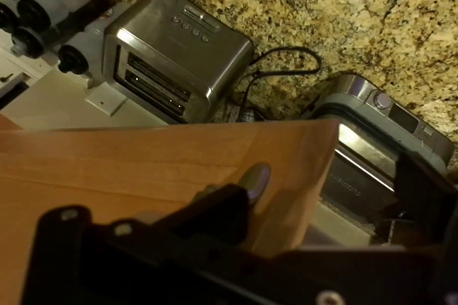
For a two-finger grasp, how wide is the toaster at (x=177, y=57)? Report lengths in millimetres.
Something like 259mm.
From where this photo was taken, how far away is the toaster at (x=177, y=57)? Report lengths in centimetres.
The camera is 71.1cm from the toaster at (x=177, y=57).
